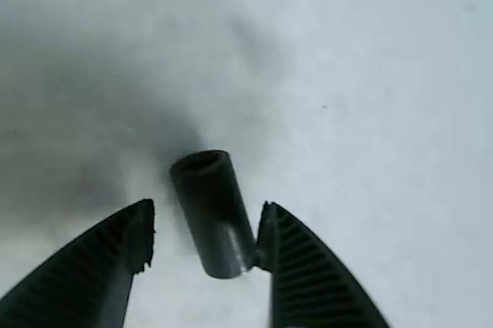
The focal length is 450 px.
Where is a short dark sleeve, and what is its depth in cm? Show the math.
Location: (211, 214)
Opposite edges: (195, 153), (236, 276)
Apparent span = sqrt((236 - 195)**2 + (276 - 153)**2) = 130 px
Real span ~ 3.4 cm
Depth = focal length * real span / apparent span = 450 * 3.4 / 130 = 11.8 cm
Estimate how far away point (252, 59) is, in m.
0.132
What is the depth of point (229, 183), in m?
0.119
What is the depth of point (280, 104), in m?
0.139
